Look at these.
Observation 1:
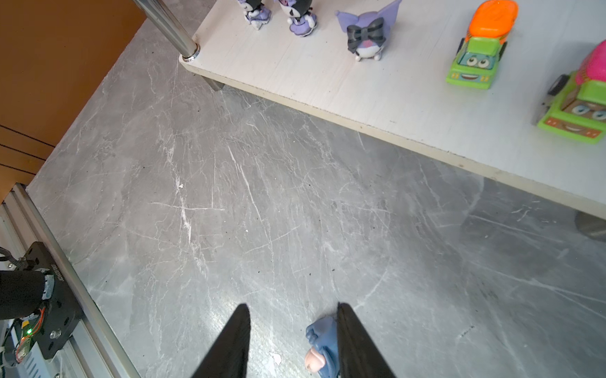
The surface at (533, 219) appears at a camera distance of 8 in.
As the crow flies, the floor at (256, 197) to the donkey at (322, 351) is 7 in.
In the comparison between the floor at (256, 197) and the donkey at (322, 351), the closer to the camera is the donkey.
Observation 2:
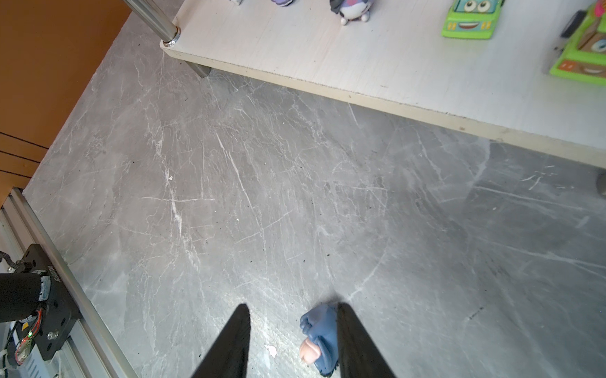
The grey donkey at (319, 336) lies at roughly 7 in from the camera.
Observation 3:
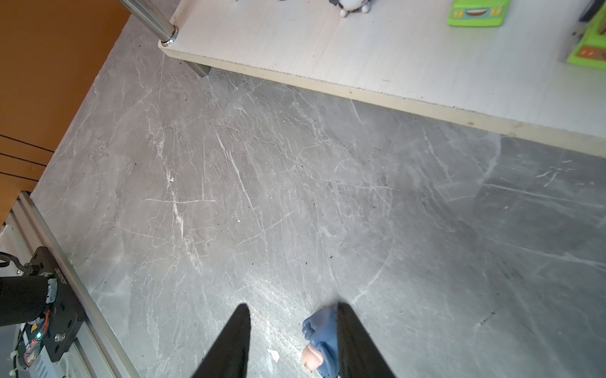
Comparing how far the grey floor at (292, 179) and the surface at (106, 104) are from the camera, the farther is the surface at (106, 104).
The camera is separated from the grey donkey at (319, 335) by 7 in.
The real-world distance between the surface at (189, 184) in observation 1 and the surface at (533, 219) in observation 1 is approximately 15 in.
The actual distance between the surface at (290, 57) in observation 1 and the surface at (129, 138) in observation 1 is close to 14 in.
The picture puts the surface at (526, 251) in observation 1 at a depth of 8 in.
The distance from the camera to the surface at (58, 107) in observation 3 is 20 in.
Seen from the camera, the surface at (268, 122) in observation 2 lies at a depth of 12 in.
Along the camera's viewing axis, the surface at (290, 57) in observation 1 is 10 in out.
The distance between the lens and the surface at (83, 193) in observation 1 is 16 in.
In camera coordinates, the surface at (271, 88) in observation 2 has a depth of 12 in.
